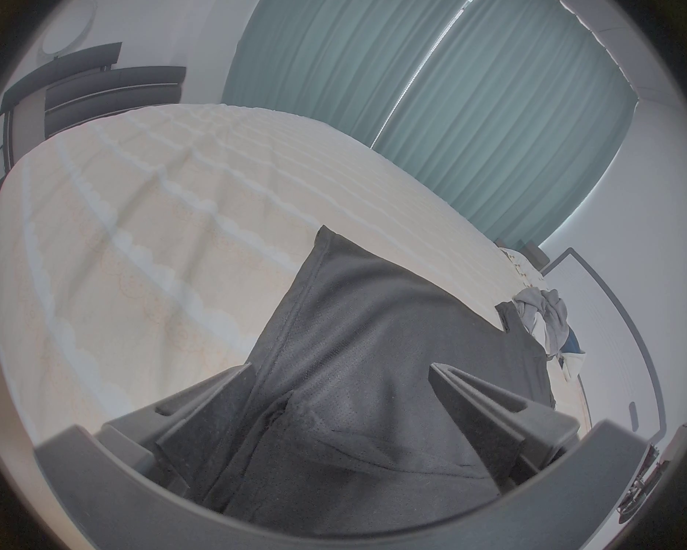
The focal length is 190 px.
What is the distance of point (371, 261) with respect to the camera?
207 mm

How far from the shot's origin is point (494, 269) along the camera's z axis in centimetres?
57.4

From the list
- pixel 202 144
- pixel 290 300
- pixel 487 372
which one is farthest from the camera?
pixel 202 144

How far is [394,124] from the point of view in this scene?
46.38 inches

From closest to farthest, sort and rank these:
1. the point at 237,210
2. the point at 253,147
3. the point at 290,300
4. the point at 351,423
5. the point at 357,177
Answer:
the point at 351,423
the point at 290,300
the point at 237,210
the point at 253,147
the point at 357,177

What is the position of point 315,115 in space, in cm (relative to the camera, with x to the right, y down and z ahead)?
(-22.1, -131.3, 127.9)

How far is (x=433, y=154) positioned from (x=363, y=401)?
5.361 feet

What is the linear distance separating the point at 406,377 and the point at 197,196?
25.5cm

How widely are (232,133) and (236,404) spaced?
44.1cm

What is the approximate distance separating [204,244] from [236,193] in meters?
0.09

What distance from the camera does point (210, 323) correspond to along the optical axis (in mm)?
100

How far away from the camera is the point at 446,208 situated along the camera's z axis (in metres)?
0.83

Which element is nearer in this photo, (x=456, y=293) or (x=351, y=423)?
(x=351, y=423)

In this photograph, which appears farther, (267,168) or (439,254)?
(439,254)

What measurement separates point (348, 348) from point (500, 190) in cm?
180.7

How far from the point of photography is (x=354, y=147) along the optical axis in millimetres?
727

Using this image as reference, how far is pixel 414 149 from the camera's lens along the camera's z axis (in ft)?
4.08

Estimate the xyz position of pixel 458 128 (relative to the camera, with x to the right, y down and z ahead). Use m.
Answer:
(0.850, -1.074, 1.055)

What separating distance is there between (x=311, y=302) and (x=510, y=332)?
398 millimetres

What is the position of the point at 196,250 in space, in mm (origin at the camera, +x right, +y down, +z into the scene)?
(-113, -19, 124)

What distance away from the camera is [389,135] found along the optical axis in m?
1.23

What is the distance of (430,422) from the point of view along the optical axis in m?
0.12

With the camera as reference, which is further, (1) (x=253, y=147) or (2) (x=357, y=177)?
(2) (x=357, y=177)
